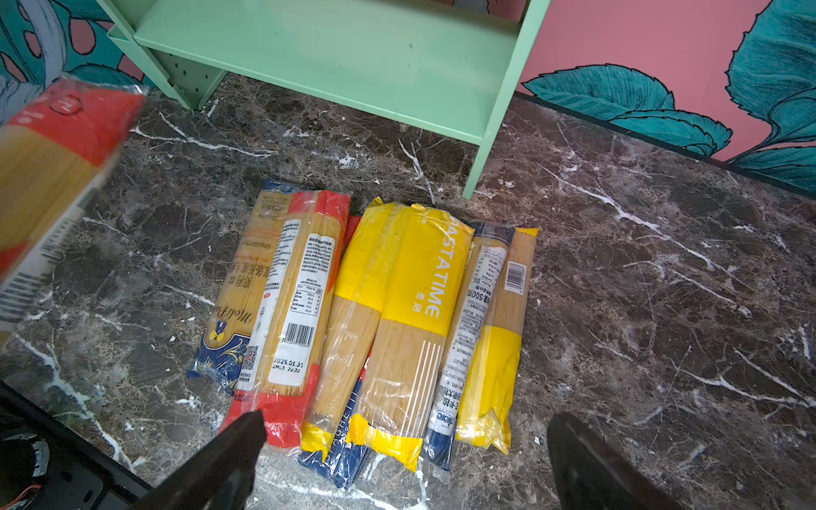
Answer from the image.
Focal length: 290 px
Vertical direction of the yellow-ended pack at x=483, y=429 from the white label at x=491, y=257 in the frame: down
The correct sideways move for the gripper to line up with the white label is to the right.
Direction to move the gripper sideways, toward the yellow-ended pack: right.
